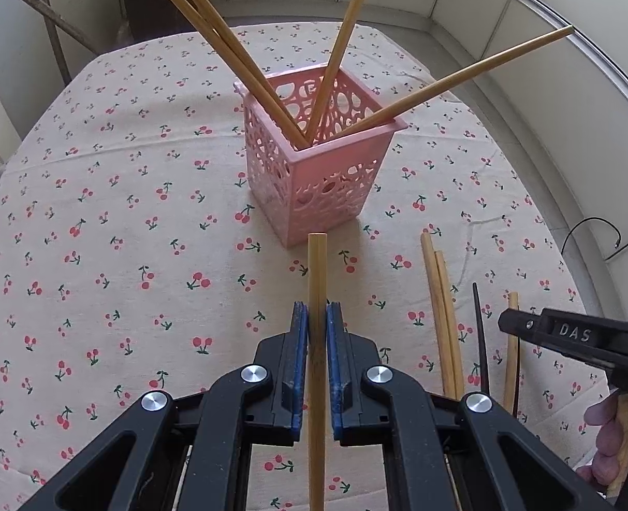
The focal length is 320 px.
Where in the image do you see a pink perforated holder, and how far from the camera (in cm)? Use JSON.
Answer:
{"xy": [319, 155], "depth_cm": 15.2}

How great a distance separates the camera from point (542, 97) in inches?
24.46

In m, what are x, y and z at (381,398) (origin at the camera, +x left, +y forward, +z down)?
(-0.016, 0.071, 0.035)

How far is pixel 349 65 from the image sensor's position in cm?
35.5

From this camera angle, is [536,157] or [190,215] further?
[536,157]

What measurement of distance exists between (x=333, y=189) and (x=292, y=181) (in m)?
0.041

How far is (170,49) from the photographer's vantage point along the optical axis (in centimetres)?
34.3

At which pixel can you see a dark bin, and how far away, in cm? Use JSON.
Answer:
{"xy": [154, 0], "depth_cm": 56.3}

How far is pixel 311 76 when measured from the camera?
190 mm

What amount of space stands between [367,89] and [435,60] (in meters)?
1.047

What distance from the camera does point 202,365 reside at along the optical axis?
0.192m

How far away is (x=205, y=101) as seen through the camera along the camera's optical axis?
0.293 metres

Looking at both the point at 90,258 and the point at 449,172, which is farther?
the point at 449,172

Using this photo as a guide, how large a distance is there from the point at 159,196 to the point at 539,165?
0.927 meters

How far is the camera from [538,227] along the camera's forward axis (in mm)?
285

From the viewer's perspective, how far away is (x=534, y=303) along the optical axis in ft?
0.794

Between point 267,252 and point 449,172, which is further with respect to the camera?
point 449,172

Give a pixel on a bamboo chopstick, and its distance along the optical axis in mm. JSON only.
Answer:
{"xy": [318, 269], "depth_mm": 128}

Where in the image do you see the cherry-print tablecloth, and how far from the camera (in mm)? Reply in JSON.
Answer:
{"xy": [112, 233], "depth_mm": 223}

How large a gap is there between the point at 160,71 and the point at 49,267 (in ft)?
0.879

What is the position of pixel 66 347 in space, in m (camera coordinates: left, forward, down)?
(0.182, 0.176, 0.071)
